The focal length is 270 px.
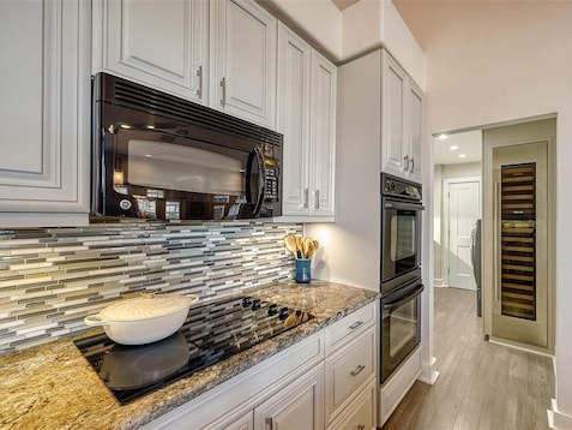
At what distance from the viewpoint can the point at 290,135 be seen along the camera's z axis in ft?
5.25

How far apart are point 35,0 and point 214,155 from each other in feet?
2.11

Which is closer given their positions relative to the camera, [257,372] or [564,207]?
[257,372]

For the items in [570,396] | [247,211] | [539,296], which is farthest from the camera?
[539,296]

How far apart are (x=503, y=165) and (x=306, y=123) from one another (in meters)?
2.48

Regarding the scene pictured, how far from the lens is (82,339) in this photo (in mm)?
1124

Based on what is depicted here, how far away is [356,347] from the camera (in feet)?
5.02

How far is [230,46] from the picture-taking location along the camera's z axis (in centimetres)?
130

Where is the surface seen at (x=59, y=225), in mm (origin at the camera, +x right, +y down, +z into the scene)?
(-658, 30, 863)

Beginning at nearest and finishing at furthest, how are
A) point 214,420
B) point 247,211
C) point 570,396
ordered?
point 214,420 → point 247,211 → point 570,396

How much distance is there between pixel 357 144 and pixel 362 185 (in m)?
0.29

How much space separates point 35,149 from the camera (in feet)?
2.71

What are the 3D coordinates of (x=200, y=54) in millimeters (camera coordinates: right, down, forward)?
(-354, -680, 1200)

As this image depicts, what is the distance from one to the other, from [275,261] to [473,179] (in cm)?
461

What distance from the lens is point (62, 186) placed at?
0.87 m

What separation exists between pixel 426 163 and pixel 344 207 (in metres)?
1.03

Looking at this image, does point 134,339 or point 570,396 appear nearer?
point 134,339

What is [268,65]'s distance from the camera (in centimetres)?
148

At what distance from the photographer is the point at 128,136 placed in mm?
948

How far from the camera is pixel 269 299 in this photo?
1610mm

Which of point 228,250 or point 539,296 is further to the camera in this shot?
point 539,296

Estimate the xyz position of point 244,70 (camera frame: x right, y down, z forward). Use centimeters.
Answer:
(-20, -70, 136)

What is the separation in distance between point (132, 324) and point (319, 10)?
1.99 m
